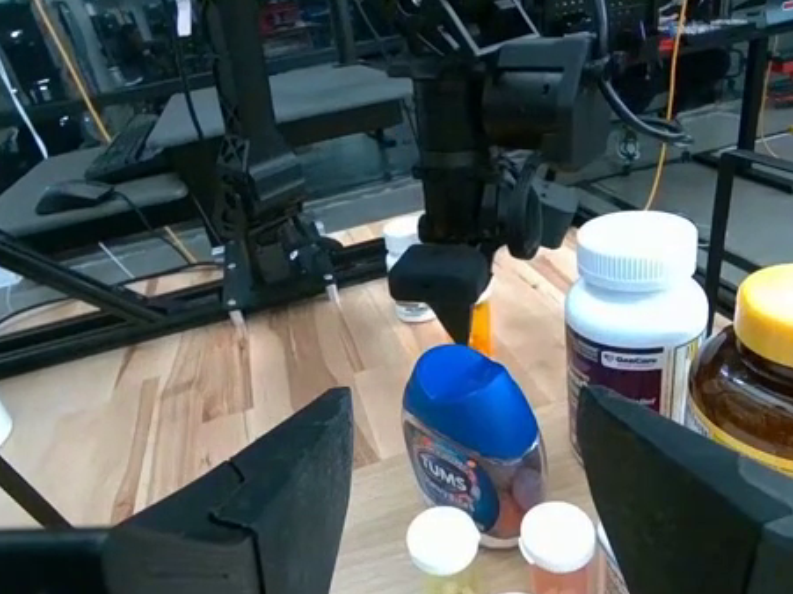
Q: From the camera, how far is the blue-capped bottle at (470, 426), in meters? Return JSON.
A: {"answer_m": 0.231}
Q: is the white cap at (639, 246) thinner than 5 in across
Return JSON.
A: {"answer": true}
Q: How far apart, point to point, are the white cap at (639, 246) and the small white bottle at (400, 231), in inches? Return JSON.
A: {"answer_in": 12.2}
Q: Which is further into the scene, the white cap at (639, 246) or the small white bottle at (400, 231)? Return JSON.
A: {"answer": "small white bottle"}
